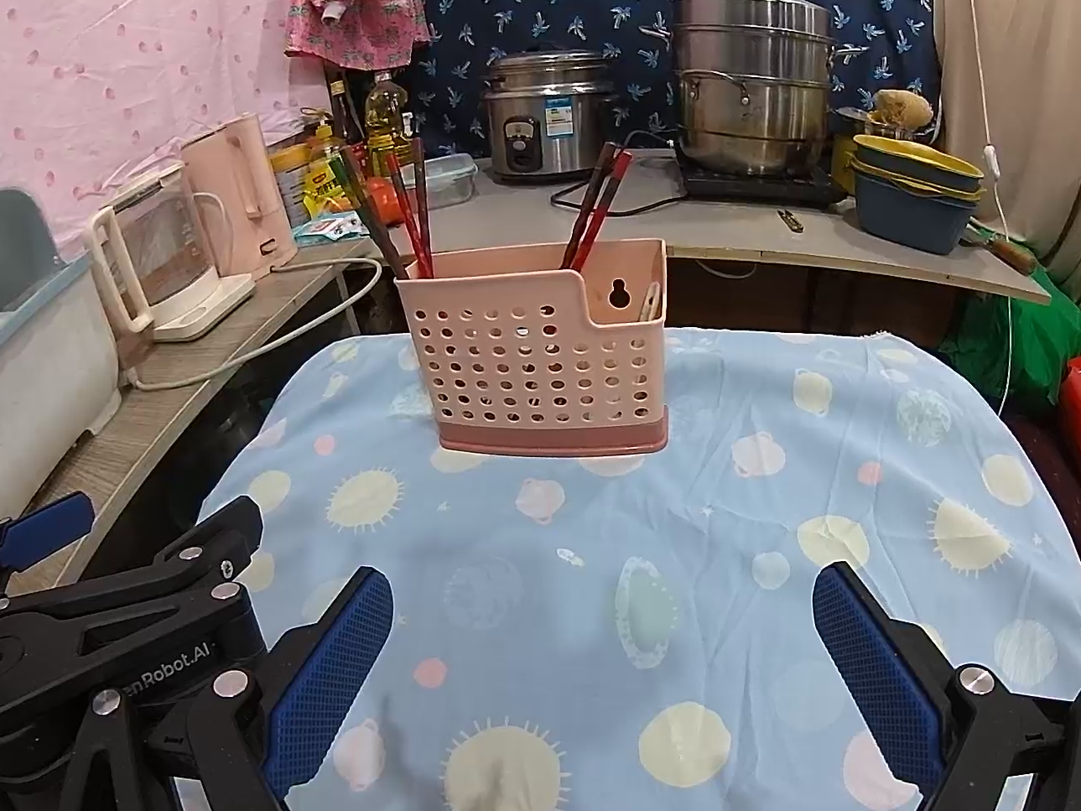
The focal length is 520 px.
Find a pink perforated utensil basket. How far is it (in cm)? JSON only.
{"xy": [537, 358], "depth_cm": 34.9}
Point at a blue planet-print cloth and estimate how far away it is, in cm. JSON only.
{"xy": [606, 740], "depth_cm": 23.1}
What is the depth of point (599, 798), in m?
0.207
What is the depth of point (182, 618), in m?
0.081
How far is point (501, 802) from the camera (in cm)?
20.6
